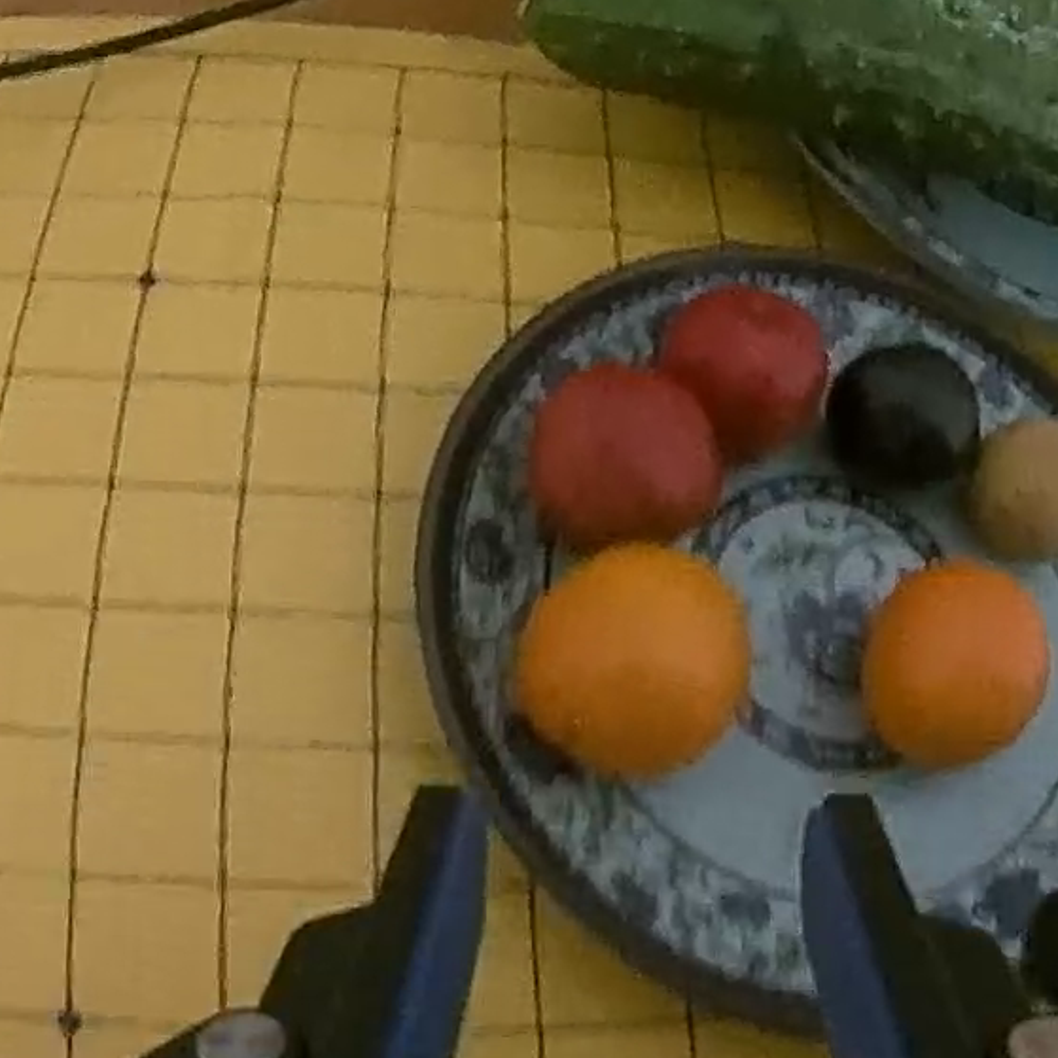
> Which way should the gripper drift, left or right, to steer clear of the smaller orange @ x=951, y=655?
left
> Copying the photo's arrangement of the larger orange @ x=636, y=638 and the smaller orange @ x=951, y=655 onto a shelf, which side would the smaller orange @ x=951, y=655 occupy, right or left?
right
